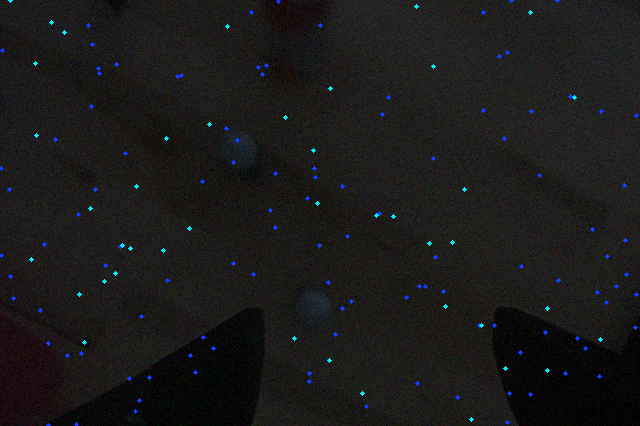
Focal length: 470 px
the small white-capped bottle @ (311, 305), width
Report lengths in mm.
23 millimeters
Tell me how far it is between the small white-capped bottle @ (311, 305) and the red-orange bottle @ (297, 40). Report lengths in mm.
138 millimeters
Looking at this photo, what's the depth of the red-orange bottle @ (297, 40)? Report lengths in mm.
223 millimeters
